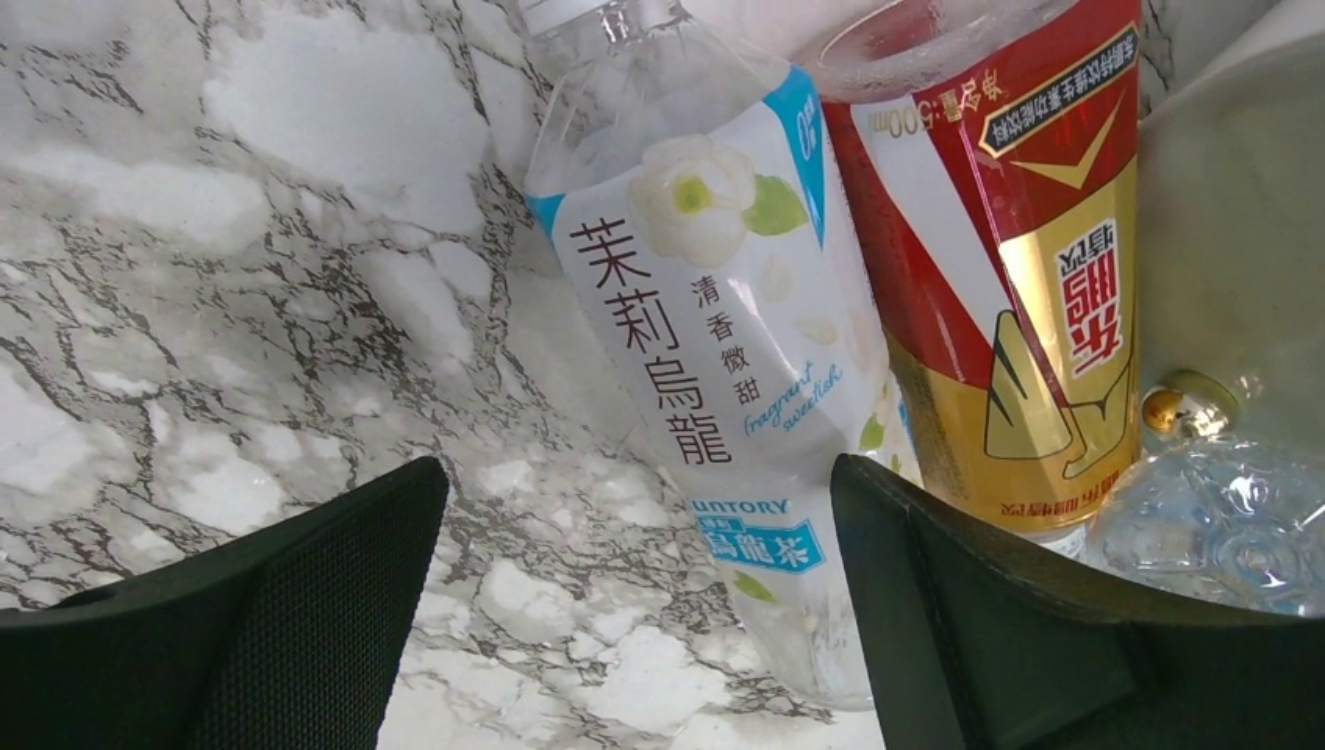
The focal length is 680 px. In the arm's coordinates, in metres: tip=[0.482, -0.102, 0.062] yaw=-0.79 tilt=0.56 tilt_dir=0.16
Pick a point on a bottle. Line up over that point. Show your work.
Bottle: at (688, 203)
Spot straight below the gripper: (582, 382)
Error right in the image ≈ 0.007 m
Error up in the image ≈ 0.058 m
Image right, in the arm's axes = (cos(yaw), sin(yaw)) = (cos(-0.79), sin(-0.79)) = (0.704, -0.710)
Image up, in the arm's axes = (-sin(yaw), cos(yaw)) = (0.710, 0.704)
Move = error right × image right + error up × image up = 0.007 × (0.704, -0.710) + 0.058 × (0.710, 0.704) = (0.046, 0.036) m
Target = tip + move = (0.482, -0.102) + (0.046, 0.036) = (0.528, -0.066) m
Length of the move = √(0.046² + 0.036²) = 0.058 m
Already lined up (within 0.02 m)? 0.058 ≥ 0.02, so no
